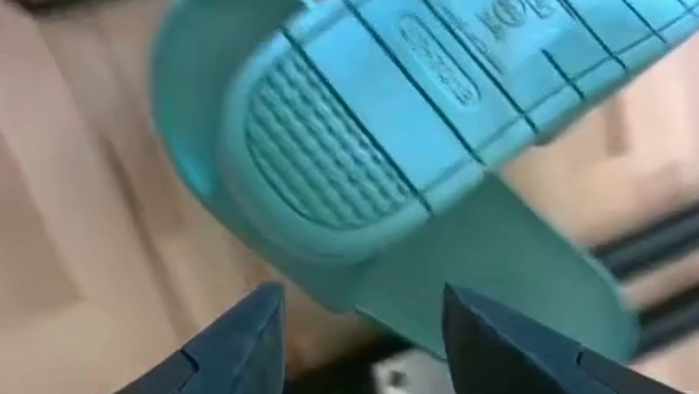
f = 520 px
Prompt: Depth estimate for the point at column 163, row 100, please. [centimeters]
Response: Roughly 21.6 cm.

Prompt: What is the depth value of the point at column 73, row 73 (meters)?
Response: I'd say 0.226 m.

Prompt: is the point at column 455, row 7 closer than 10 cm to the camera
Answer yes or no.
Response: No

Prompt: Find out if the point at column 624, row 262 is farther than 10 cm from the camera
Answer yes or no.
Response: Yes

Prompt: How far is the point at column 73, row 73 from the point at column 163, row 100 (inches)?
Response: approx 1.9 in

